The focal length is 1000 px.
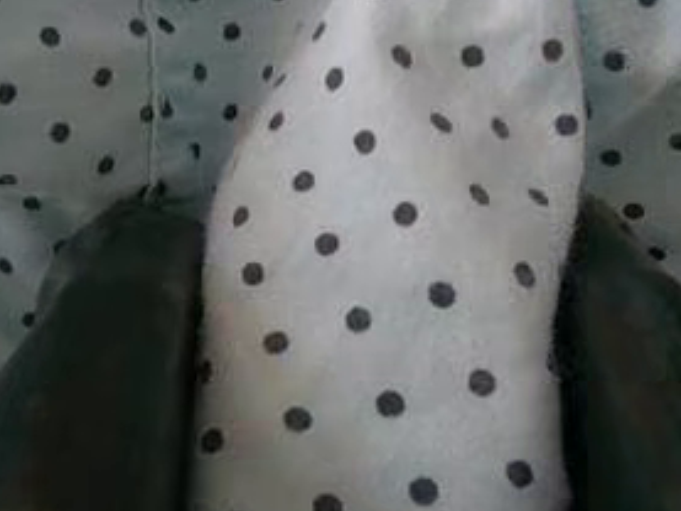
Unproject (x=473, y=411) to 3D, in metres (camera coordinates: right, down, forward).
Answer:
(0.009, 0.010, 0.067)

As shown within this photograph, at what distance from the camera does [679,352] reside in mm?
65

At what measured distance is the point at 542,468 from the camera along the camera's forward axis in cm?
6.7

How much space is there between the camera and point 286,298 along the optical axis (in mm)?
71

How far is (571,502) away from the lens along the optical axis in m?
0.067

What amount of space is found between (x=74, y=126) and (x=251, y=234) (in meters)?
0.026

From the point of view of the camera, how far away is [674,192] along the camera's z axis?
0.314ft

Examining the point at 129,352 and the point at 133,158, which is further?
the point at 133,158

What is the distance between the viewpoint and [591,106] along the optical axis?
0.090 m

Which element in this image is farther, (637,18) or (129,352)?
(637,18)

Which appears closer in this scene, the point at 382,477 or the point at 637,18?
the point at 382,477

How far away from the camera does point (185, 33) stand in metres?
0.090

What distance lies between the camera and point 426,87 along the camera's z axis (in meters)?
0.075

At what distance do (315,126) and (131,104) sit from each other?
2.4 cm

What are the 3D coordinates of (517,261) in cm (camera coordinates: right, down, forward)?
(1.2, 0.0, 7.2)

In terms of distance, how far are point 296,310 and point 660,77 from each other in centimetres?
4.1

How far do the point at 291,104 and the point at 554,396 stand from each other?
2.9 centimetres

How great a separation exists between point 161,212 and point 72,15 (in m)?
0.023

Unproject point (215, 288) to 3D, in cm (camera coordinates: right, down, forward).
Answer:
(-0.9, 0.2, 7.3)

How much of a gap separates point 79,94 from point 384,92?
1.19 inches

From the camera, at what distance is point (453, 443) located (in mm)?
66
